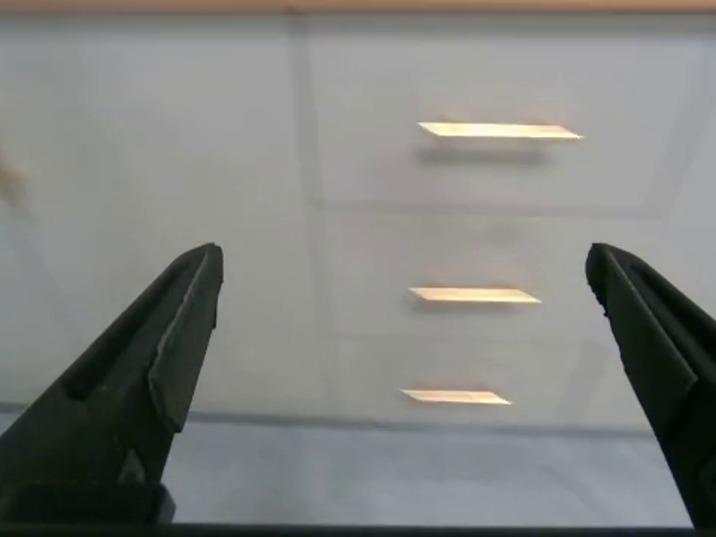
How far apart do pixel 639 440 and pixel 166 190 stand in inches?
38.02

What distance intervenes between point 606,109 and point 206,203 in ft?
1.594

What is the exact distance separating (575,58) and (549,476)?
2.370ft

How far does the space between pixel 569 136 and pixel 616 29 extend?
4.49 inches

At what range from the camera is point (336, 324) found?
770 millimetres

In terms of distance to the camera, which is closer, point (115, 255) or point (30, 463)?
point (30, 463)

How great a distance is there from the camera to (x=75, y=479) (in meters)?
0.075

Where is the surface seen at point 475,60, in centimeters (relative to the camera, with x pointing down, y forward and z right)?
(-21.5, 49.9, 12.1)

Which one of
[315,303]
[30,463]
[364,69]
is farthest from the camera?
[315,303]

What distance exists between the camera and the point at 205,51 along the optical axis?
50.1cm

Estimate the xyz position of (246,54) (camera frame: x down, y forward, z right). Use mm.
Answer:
(-219, 502, -113)

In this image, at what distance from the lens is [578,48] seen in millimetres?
487

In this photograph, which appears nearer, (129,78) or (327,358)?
(129,78)

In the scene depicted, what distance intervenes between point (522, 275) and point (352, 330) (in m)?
0.273

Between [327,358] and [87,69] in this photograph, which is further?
[327,358]

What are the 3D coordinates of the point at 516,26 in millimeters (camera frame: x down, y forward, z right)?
(-239, 474, 157)

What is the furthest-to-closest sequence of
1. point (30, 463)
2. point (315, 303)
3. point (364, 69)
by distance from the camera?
point (315, 303), point (364, 69), point (30, 463)

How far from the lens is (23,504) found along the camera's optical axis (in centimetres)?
6.8

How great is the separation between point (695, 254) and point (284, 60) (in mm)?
601

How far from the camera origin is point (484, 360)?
0.822 m

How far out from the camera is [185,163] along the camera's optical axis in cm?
59.0

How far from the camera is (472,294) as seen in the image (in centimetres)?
70.9

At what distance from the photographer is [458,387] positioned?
2.850 feet
